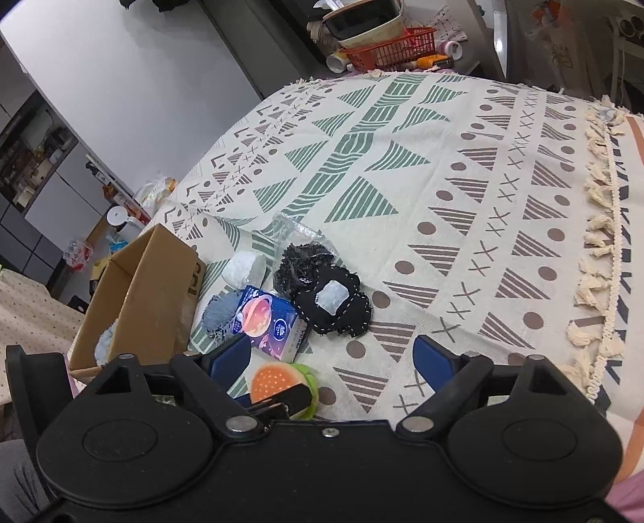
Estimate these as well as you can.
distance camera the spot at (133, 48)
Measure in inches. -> 36.5 in
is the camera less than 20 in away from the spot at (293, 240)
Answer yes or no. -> Yes
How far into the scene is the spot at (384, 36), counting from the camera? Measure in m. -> 0.463 m
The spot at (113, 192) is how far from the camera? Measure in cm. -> 159.9 cm
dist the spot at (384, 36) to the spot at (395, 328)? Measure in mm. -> 558 mm
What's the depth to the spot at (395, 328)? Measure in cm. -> 23.2 cm
